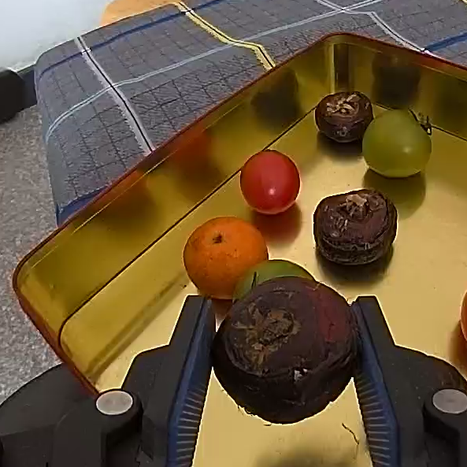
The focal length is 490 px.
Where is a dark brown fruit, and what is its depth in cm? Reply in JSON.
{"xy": [287, 349], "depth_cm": 10.0}
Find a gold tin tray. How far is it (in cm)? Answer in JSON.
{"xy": [141, 305], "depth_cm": 21.9}
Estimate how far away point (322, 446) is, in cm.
16.6
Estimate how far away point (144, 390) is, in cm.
8.1
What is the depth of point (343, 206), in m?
0.217
